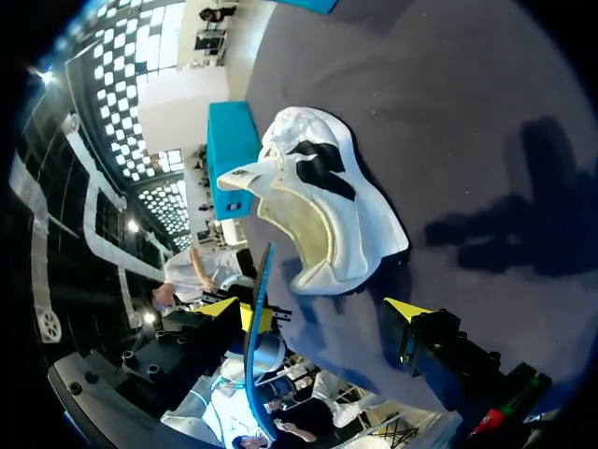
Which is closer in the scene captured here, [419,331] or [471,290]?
[419,331]

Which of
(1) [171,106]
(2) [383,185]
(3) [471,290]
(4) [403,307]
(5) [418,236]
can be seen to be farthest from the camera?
(1) [171,106]

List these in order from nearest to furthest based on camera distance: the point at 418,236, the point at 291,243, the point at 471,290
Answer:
the point at 471,290
the point at 418,236
the point at 291,243

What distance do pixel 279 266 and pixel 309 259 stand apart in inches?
15.97

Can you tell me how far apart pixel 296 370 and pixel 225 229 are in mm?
3066

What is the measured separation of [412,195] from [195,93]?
6090 millimetres

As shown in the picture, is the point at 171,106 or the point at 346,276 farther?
the point at 171,106

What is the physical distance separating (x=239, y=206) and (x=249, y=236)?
9.59 inches

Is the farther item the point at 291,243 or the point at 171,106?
the point at 171,106

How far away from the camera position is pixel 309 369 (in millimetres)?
3095

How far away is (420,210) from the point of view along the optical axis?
17.4 cm

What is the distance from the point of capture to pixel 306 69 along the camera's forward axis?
0.259 m

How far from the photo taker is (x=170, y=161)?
5258 mm

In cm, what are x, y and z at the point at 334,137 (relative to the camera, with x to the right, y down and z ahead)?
(2.6, -11.2, 21.8)

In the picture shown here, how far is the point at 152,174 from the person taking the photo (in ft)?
16.723

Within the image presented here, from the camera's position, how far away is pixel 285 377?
273.7 centimetres

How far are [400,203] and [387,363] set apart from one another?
261 mm

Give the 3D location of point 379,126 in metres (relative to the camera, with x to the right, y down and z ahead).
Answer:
(0.075, -0.115, 0.188)

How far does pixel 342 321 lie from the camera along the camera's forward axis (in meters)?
0.351

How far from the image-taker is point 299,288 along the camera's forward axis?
0.546 ft

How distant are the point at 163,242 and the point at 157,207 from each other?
149.1 centimetres

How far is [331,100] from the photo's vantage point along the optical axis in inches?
9.36

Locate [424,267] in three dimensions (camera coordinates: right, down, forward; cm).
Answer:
(12.0, 4.0, 18.2)
